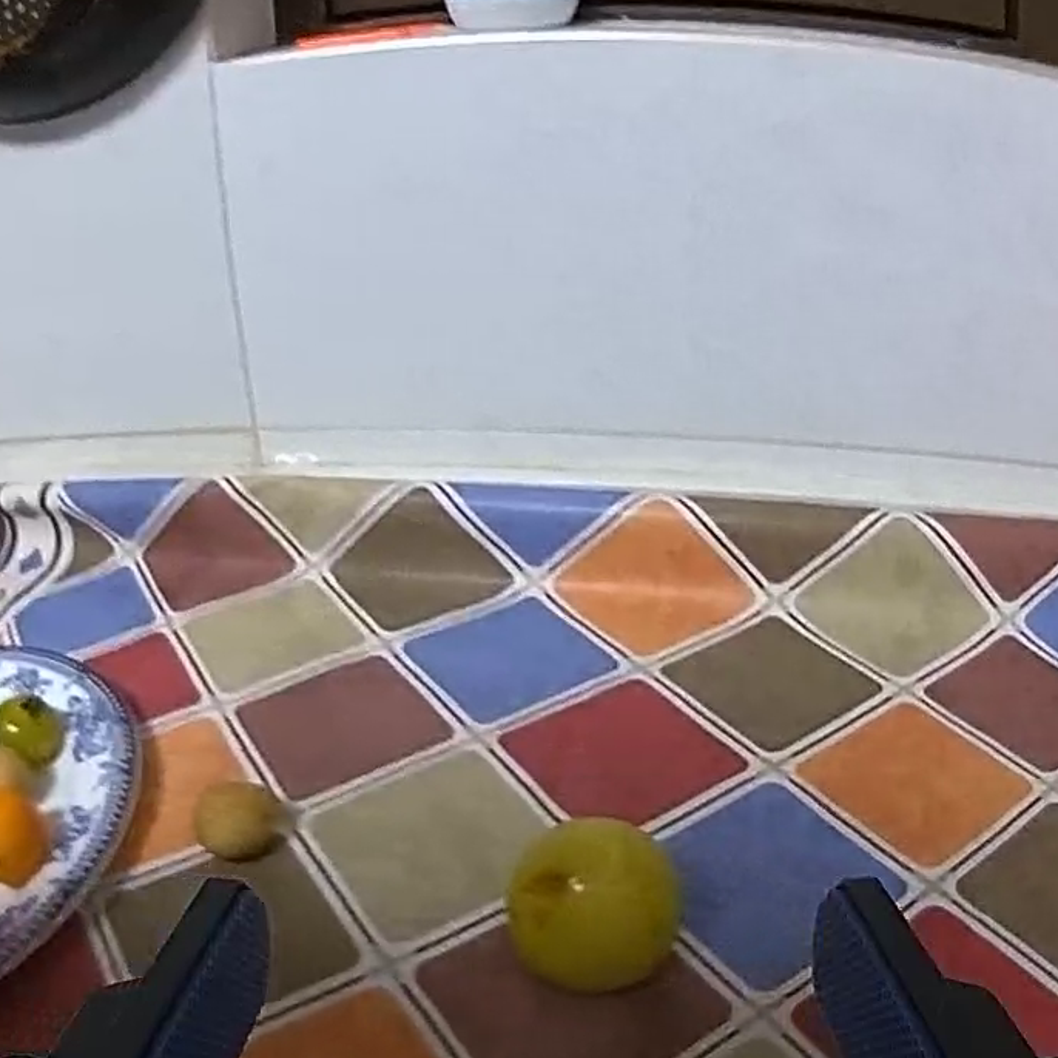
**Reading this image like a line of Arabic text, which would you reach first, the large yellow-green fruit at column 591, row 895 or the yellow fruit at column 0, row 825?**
the large yellow-green fruit

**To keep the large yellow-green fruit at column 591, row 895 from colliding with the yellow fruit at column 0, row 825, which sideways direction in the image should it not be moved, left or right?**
left

